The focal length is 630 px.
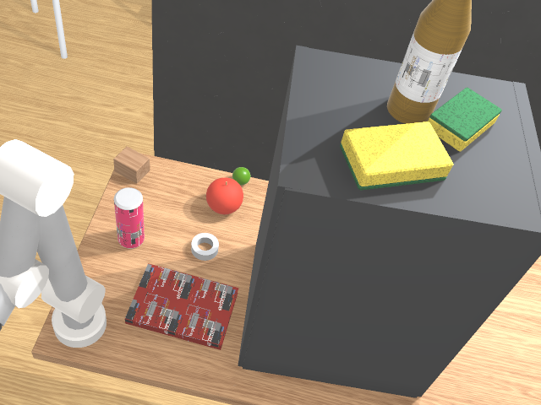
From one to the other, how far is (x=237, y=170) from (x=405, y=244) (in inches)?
25.04

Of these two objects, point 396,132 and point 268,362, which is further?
point 268,362

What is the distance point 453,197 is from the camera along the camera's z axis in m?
0.756

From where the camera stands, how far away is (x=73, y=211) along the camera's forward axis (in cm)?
232.2

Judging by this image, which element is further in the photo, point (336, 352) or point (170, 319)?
point (170, 319)

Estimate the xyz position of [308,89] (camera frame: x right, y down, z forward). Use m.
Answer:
(0.050, -0.152, 0.844)

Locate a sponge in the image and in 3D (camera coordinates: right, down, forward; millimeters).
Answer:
[463, 118], at (245, -107, 808)

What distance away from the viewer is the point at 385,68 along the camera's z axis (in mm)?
892

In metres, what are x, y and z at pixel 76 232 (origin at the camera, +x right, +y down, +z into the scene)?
(-0.708, 0.110, 2.266)

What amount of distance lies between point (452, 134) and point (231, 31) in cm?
77.8

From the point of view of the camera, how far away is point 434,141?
0.769 m

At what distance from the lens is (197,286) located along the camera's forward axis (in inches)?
46.72

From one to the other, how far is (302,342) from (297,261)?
0.763 feet

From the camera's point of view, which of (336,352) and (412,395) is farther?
(412,395)

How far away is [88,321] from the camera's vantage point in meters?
1.078

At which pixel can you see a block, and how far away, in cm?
[131, 164], 132.2 cm

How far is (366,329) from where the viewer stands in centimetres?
95.8

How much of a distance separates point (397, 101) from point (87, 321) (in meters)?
0.644

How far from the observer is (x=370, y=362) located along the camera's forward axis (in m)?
1.041
